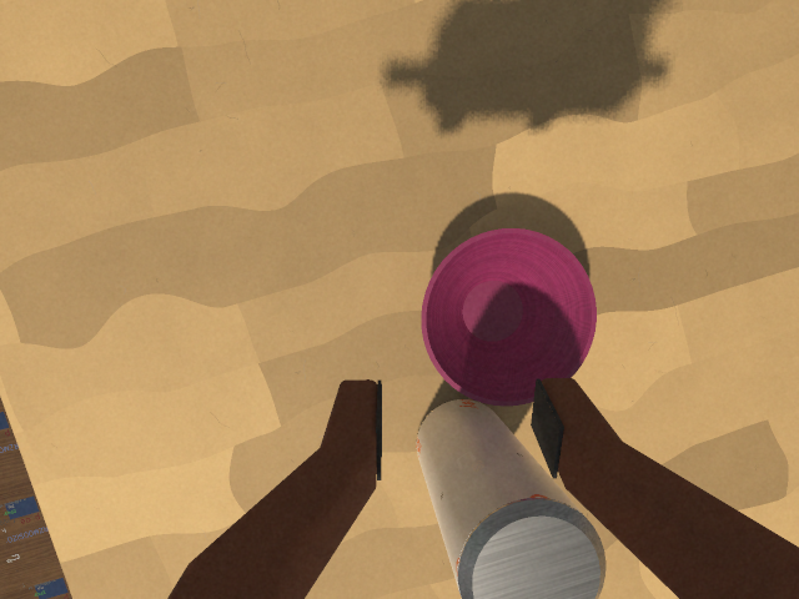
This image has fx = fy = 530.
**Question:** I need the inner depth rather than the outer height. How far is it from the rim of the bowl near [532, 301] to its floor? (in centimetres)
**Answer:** 3.4cm.

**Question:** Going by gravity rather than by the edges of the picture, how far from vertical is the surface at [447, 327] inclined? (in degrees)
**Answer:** 38 degrees.

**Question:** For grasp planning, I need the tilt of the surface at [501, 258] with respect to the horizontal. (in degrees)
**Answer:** 52 degrees.

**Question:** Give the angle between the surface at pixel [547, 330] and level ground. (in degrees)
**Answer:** 52 degrees.

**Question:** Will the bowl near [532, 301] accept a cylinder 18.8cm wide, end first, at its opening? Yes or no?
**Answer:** No.

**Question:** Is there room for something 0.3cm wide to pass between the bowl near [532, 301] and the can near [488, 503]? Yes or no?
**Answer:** Yes.

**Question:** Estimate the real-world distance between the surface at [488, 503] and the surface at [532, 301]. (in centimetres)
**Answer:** 14.1cm.

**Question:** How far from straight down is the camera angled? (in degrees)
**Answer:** 7 degrees.

